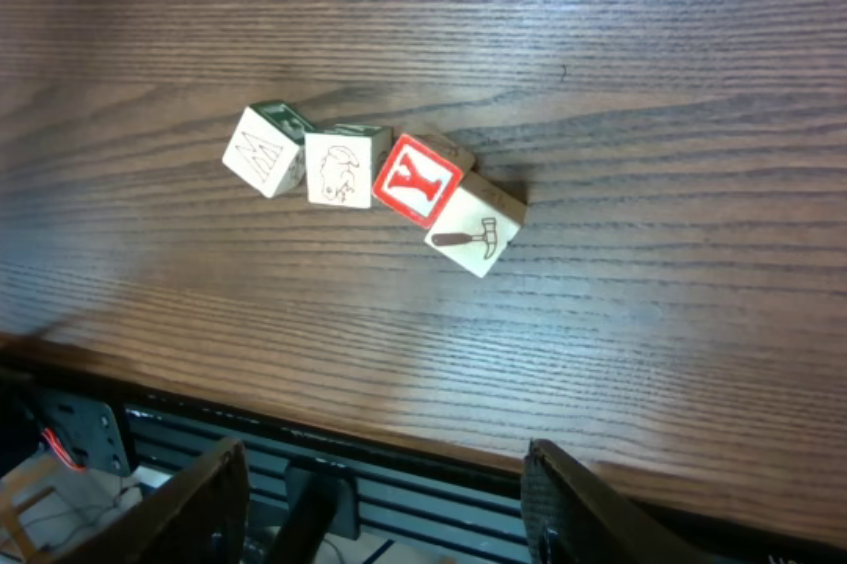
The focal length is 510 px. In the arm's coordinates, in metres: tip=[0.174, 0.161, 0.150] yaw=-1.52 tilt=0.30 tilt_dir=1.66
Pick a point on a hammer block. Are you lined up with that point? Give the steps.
Hammer block: pixel (483, 216)
Going straight down, the gripper lands at: (480, 235)
Offset right in the image ≈ 0.000 m
Offset up in the image ≈ 0.007 m
Image right, in the arm's axes = (cos(yaw), sin(yaw)) = (cos(-1.52), sin(-1.52)) = (0.051, -0.999)
Image up, in the arm's axes = (-sin(yaw), cos(yaw)) = (0.999, 0.051)
Move = offset right · image right + offset up · image up = 0.000 · (0.051, -0.999) + 0.007 · (0.999, 0.051) = (0.007, 0.000) m
Goal = tip + move = (0.174, 0.161) + (0.007, 0.000) = (0.181, 0.161) m
Length of the move = √(0.007² + 0.000²) = 0.007 m
Lined up (within 0.02 m)? 0.007 < 0.02, so yes
